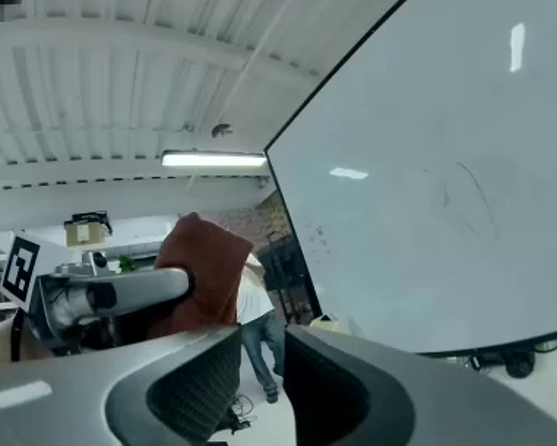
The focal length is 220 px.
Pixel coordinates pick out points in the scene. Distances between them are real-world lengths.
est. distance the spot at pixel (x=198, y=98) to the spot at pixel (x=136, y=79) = 63 centimetres
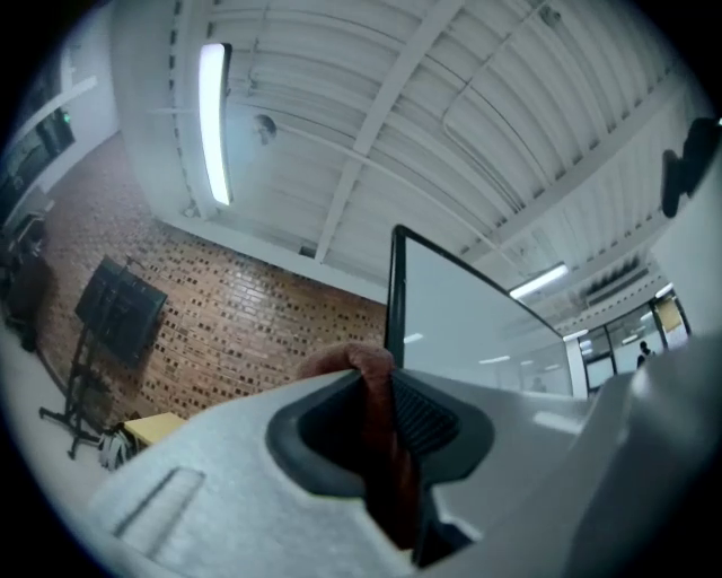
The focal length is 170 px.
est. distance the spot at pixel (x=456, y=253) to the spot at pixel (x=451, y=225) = 41 centimetres
